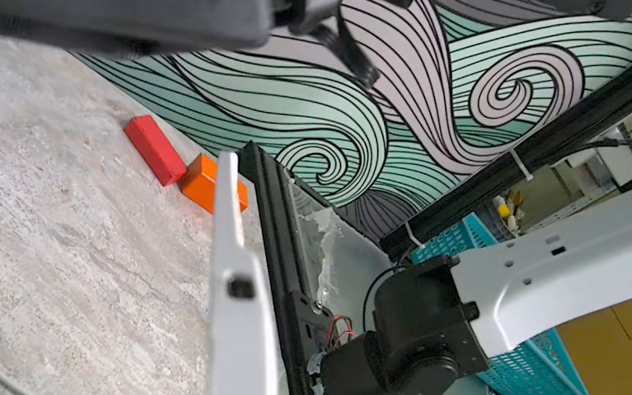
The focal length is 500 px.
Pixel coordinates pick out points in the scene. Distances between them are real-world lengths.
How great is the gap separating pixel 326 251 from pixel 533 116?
1.024 feet

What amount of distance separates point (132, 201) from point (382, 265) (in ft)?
1.440

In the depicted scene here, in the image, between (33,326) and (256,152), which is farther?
(256,152)

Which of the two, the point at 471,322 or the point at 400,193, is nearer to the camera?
the point at 471,322

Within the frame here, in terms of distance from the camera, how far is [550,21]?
638 millimetres

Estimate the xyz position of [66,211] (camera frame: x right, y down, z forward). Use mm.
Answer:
(-173, 8, 328)

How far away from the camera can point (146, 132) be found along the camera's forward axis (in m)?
0.440

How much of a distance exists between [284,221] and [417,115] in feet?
0.703

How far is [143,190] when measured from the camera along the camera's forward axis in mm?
413

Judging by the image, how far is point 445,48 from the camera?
62.6 cm

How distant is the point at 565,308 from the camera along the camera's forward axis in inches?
14.45

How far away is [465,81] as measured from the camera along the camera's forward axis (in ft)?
2.174

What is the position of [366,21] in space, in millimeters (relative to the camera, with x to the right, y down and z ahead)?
(44, -163, 582)

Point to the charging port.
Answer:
(240, 289)

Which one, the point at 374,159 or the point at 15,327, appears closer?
the point at 15,327

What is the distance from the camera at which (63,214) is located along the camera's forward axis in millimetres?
323

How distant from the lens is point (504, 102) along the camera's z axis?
0.696 meters

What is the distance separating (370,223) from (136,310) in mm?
501
